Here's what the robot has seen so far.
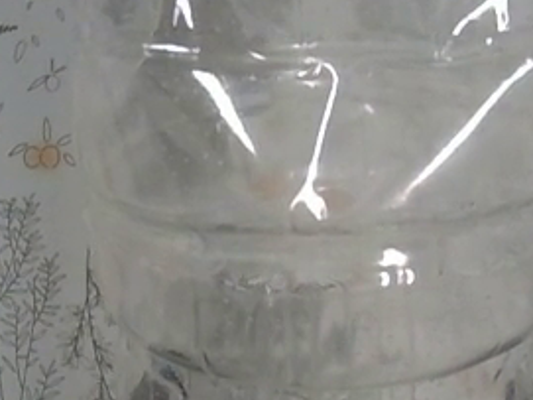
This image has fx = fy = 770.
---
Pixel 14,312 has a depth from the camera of 33.4cm.
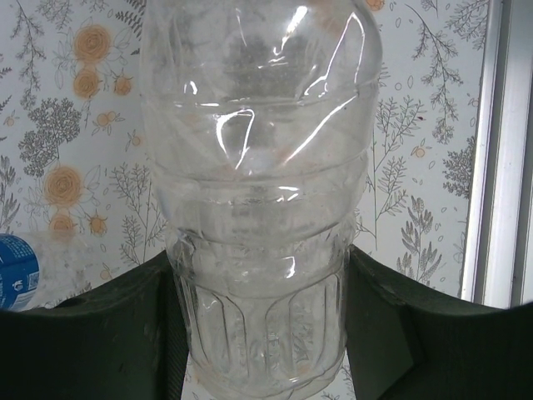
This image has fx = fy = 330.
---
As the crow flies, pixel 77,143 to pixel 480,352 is 36.0cm.
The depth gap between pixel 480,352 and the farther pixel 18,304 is 18.1cm.
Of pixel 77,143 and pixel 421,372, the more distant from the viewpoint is pixel 77,143.
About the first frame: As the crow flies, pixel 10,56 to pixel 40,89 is 2.1cm.
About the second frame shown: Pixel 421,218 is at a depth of 28.2cm.
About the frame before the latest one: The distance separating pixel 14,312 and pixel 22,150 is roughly 6.9cm.
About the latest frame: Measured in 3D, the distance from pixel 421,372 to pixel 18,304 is 26.8cm.
